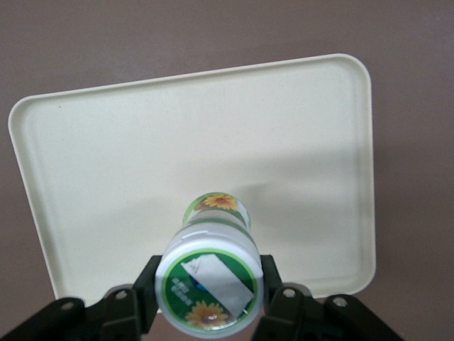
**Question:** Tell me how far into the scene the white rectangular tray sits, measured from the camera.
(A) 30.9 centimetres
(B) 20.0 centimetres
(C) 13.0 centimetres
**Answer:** A

